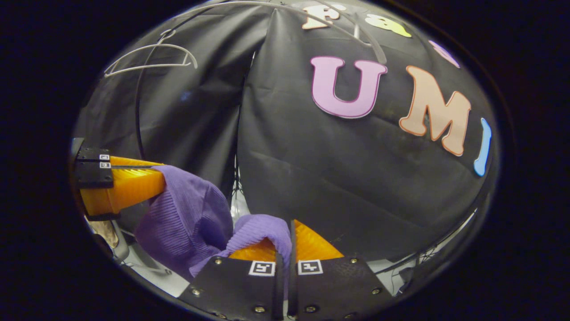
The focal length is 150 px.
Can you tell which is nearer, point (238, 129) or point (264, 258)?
point (264, 258)

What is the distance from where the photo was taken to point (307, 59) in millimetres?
448

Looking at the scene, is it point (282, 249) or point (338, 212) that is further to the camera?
point (338, 212)

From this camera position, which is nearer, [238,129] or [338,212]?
[338,212]

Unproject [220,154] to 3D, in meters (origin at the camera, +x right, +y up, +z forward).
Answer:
(-0.335, 0.053, 0.671)

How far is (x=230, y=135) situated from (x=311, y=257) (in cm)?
70.9

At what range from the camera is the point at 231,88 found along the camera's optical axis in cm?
56.9

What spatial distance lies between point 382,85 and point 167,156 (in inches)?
39.51

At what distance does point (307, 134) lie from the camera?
552mm

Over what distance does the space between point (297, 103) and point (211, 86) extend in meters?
0.400

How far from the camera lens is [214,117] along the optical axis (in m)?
0.580

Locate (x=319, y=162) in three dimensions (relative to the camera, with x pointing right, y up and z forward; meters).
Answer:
(0.134, 0.007, 0.555)

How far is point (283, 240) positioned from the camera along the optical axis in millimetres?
95

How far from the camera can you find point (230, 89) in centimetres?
56.7

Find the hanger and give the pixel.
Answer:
[148,63]

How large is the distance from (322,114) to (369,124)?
0.613 ft

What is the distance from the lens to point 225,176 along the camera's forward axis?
2.462 feet

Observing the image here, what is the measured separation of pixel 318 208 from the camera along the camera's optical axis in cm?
61.0
